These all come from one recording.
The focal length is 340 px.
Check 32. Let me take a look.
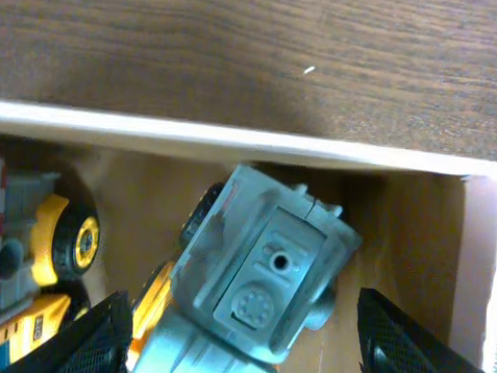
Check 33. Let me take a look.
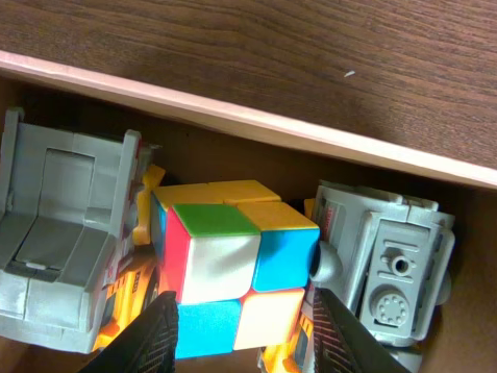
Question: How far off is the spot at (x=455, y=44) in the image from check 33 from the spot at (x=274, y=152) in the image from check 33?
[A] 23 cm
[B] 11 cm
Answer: B

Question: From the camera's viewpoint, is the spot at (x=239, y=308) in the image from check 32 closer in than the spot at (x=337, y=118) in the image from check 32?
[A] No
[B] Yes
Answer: B

